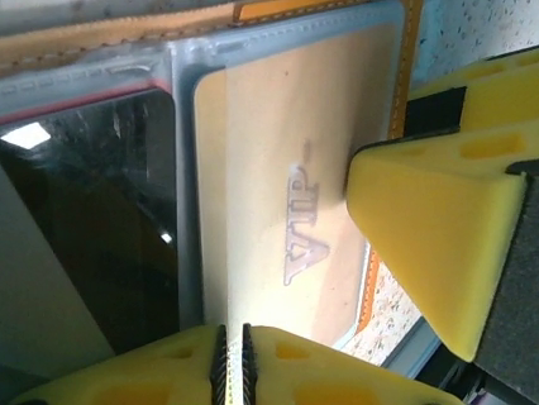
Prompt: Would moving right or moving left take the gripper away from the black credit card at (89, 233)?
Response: right

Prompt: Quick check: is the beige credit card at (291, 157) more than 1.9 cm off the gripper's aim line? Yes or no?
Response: yes

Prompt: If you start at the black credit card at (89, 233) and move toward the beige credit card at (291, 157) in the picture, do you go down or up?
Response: up

